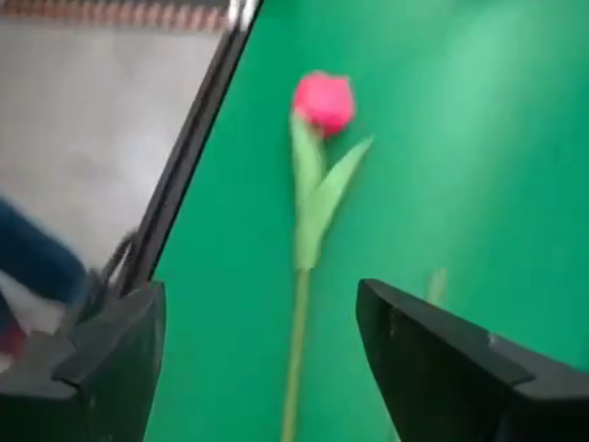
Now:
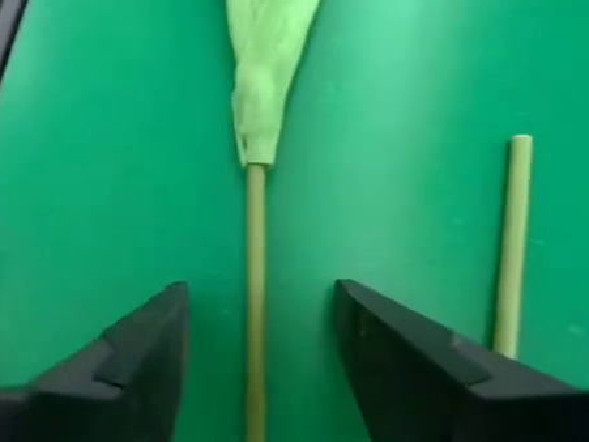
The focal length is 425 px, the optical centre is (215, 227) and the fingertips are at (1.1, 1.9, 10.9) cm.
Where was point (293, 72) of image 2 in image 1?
[328, 221]
